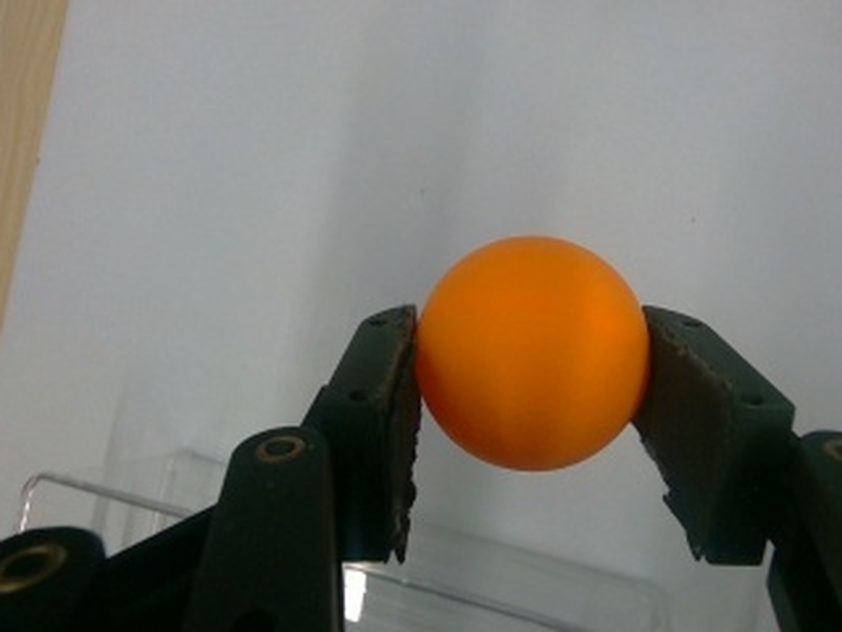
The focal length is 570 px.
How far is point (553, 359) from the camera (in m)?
0.076
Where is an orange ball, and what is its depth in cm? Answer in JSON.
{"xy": [530, 330], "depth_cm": 7.6}
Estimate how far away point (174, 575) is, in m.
0.062
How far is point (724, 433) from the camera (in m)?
0.065
